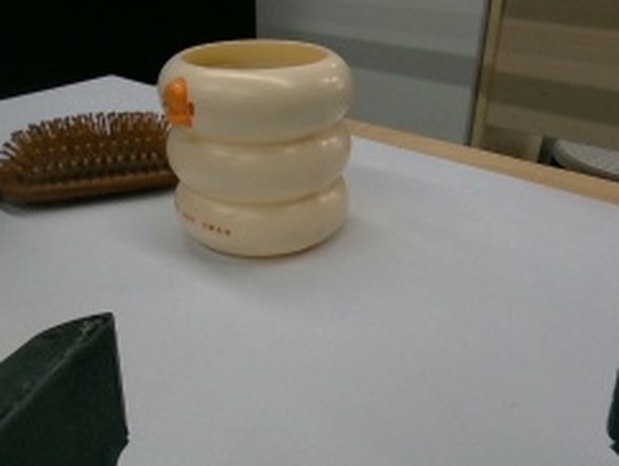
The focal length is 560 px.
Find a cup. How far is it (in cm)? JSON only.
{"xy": [257, 93], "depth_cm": 25.7}
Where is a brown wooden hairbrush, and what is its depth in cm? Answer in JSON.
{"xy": [88, 154], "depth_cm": 36.4}
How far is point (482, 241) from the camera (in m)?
0.328
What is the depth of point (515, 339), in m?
0.252
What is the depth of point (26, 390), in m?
0.070
